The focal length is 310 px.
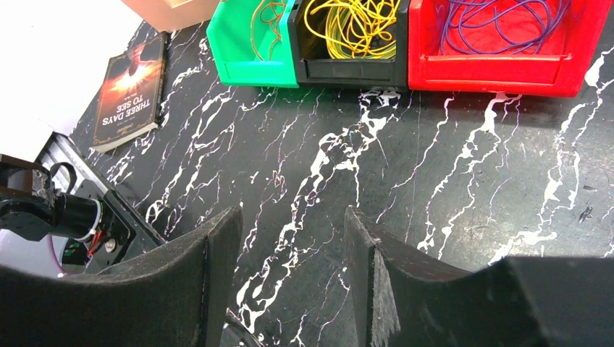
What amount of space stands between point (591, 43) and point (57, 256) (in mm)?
707

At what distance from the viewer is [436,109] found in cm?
29.2

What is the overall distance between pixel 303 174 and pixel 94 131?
43.8 centimetres

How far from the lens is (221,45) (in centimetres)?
38.3

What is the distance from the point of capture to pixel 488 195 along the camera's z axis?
0.248 meters

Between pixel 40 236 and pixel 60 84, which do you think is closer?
pixel 40 236

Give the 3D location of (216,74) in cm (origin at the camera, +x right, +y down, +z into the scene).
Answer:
(-13.8, -15.6, 47.3)

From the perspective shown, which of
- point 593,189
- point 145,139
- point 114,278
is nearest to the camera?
point 114,278

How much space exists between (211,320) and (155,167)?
0.420 m

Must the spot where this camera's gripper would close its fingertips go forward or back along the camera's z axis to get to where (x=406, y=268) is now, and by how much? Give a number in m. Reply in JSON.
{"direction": "back", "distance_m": 0.076}

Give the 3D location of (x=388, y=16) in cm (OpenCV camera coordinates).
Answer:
(8.4, -16.7, 32.4)

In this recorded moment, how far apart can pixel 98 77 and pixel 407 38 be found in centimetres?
69.2

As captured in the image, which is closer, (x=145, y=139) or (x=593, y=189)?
(x=593, y=189)

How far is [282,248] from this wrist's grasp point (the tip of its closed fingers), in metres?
0.180

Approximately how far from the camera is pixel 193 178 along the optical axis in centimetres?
41.9

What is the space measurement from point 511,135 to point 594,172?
0.194 ft

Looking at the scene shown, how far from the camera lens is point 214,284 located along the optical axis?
0.341 feet

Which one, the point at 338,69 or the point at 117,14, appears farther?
the point at 117,14

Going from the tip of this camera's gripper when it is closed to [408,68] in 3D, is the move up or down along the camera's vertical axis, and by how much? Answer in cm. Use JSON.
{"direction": "up", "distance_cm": 11.1}

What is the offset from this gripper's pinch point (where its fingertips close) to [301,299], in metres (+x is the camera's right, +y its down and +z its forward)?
(0.002, 0.097, 0.143)

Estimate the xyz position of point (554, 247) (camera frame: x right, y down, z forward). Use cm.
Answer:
(17.3, 5.0, 21.8)

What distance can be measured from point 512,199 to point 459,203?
0.037 metres

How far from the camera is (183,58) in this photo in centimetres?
53.3

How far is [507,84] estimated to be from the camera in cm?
23.7

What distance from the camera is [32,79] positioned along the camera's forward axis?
0.603m

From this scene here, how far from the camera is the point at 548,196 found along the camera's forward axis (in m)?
0.229

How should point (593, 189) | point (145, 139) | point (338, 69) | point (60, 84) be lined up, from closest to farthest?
1. point (593, 189)
2. point (338, 69)
3. point (145, 139)
4. point (60, 84)
